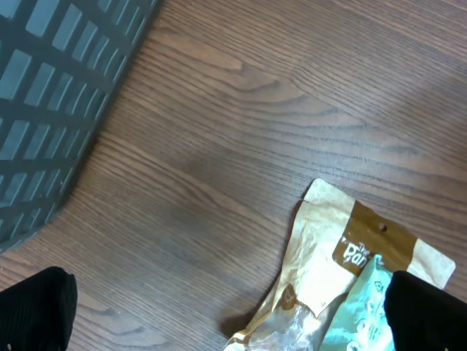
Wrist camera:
To grab the snack bag seen at x=341, y=233, do I steer left or right? Answer in a sentence. -> With respect to the fingers, the snack bag seen at x=341, y=233 is located on the right.
How far must I push the gripper forward so the fingertips line up with the snack bag seen at x=341, y=233? Answer in a sentence. -> Moving straight along its axis, the tool tip reaches the level of the snack bag seen at x=341, y=233 after 16.6 cm.
